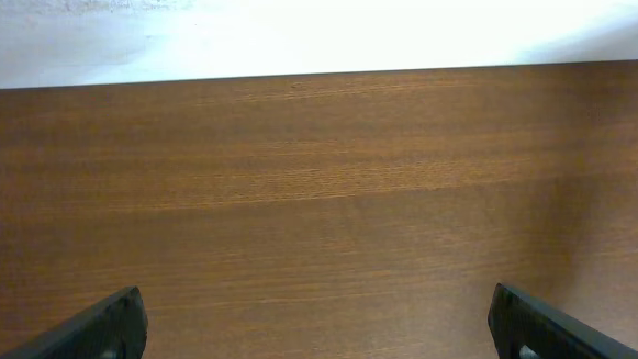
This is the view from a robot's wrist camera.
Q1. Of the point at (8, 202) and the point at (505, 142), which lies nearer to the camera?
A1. The point at (8, 202)

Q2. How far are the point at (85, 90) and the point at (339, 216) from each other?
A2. About 315mm

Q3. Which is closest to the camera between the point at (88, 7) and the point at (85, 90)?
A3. The point at (88, 7)

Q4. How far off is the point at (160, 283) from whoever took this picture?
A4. About 352mm

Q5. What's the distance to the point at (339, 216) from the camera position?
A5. About 385mm

